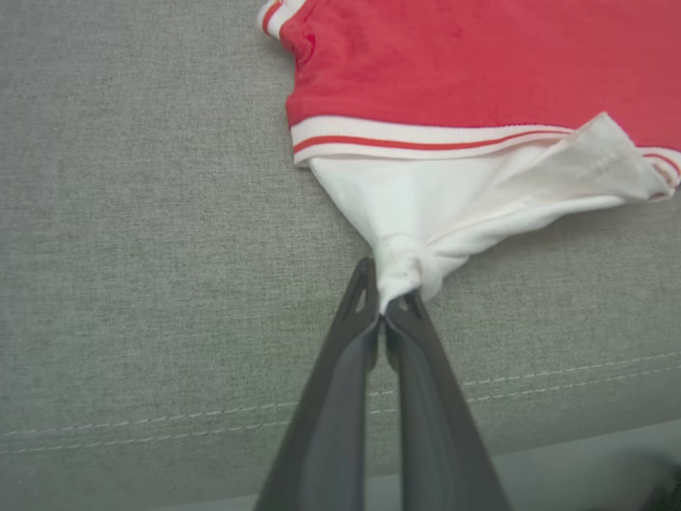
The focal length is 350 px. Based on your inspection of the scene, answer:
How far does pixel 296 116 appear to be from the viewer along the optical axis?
15.6 cm

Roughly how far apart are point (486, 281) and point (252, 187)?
0.110 metres

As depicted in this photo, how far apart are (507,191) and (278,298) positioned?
0.348 feet

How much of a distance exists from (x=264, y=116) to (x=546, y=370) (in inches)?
6.72

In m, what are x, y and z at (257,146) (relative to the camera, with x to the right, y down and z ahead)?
(-0.038, -0.051, 0.162)

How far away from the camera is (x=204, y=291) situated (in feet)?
0.471

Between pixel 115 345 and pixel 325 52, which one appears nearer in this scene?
pixel 115 345

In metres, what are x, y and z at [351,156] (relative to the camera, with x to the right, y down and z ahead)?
(0.005, -0.043, 0.148)

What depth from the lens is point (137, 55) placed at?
0.180 meters

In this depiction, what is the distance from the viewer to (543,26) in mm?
183

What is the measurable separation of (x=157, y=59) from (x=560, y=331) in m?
0.234

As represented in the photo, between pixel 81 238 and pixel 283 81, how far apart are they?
4.52 inches

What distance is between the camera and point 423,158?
0.493 ft

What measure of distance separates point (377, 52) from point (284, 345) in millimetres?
142

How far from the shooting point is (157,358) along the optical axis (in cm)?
13.6

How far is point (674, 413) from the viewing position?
0.473 feet

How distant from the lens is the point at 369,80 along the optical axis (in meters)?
0.162

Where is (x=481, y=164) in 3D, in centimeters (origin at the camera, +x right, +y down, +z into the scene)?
(6.4, -4.2, 15.2)

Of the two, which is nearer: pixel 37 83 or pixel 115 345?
pixel 115 345

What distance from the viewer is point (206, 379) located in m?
0.134

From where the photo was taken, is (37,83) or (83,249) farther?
(37,83)
